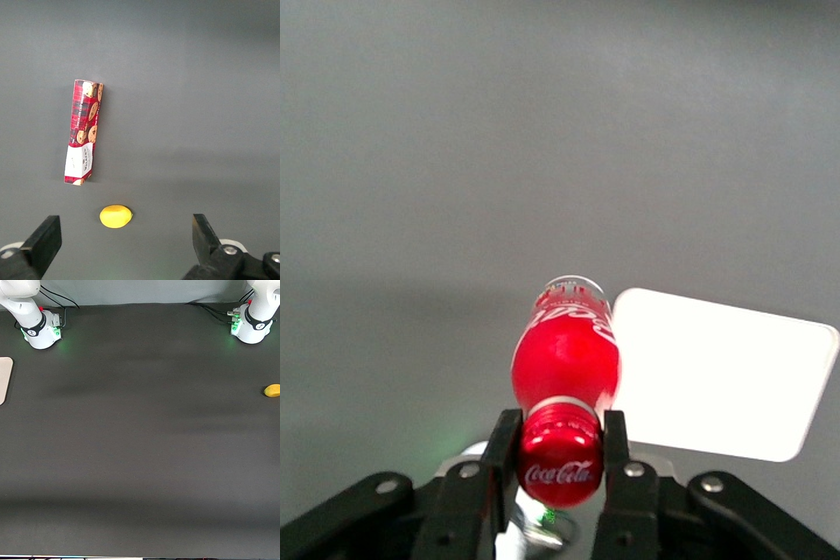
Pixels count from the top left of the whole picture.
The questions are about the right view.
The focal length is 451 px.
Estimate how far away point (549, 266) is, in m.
0.682
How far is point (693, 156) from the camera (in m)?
0.650
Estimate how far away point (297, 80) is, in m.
0.594
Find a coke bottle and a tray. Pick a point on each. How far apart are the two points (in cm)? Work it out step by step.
Coke bottle: at (565, 363), depth ≈ 17.4 cm
Tray: at (755, 374), depth ≈ 74.9 cm
Offset in the image plane ≈ 31.7 cm
Depth offset = 74.9 − 17.4 = 57.5 cm
Straight-line distance = √(offset in the image plane² + depth offset²) = √(31.7² + 57.5²) = 65.7 cm
